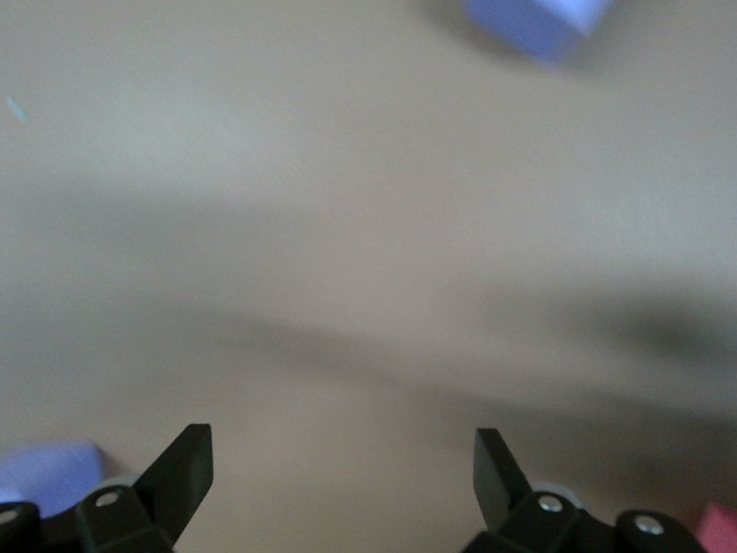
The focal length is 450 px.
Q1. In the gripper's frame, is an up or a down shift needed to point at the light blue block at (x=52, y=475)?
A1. down

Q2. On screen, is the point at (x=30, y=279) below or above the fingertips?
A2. above

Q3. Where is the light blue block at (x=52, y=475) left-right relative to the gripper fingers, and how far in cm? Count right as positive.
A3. -20.1

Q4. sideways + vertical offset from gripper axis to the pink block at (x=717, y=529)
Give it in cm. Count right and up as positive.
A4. [+22.6, -10.2]

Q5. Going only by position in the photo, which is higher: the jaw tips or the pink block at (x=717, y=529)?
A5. the jaw tips

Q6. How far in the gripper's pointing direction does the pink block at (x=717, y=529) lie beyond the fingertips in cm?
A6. 10.5

